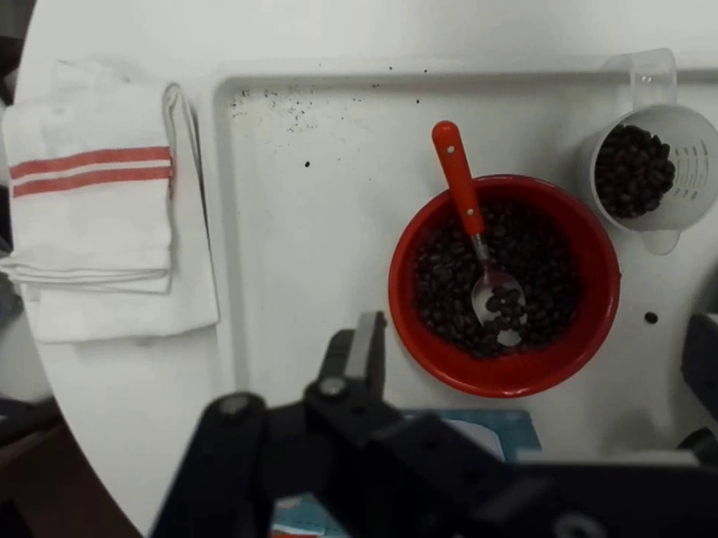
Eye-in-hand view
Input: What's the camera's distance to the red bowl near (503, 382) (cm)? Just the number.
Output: 40.4
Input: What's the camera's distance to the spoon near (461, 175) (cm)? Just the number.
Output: 33.4
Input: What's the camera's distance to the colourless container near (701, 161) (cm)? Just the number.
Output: 35.3
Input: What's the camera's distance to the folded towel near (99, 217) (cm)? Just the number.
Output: 40.2
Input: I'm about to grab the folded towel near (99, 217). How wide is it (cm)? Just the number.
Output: 14.4
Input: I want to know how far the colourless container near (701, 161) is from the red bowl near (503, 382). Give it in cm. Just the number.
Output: 20.1
